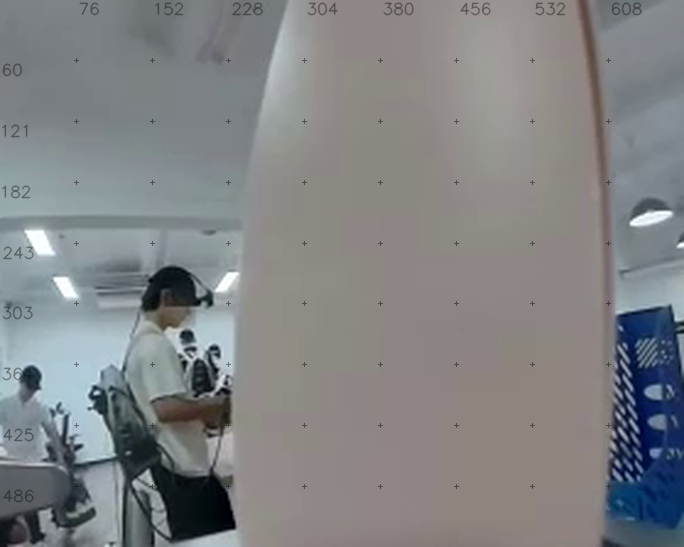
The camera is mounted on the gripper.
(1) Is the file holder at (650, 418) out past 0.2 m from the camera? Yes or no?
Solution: yes
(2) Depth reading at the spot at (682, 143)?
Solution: 3.28 m.
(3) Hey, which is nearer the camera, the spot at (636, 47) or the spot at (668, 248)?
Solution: Pretty sure it's the spot at (636, 47).
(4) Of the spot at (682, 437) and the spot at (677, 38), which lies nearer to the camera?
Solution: I'd say the spot at (682, 437).
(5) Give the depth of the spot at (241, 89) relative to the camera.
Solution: The spot at (241, 89) sits about 3.07 m away.
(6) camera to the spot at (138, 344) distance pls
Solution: Depth: 1.39 m.
